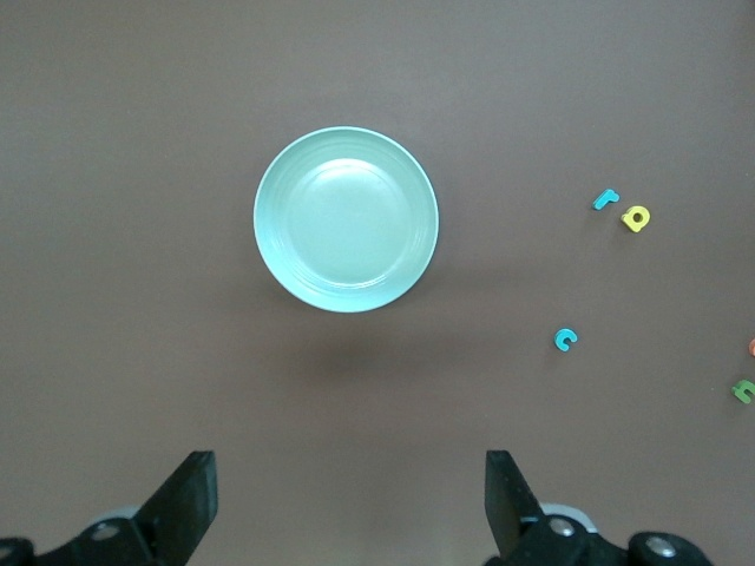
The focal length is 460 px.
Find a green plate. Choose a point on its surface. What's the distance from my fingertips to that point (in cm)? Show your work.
Where the fingertips would meet: pixel (352, 460), depth ≈ 16.4 cm
Green plate: pixel (346, 219), depth ≈ 50.7 cm
Ahead = object depth - fingertip depth = 50.7 - 16.4 = 34.3 cm
Right of the fingertips ≈ -2.8 cm
Down from the fingertips ≈ -13.8 cm
Distance = √(ahead² + right² + down²) = √(34.3² + (-2.8)² + (-13.8)²) = 37.1 cm
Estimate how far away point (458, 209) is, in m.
0.506
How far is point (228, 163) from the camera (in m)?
0.500
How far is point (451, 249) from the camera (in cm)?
51.7
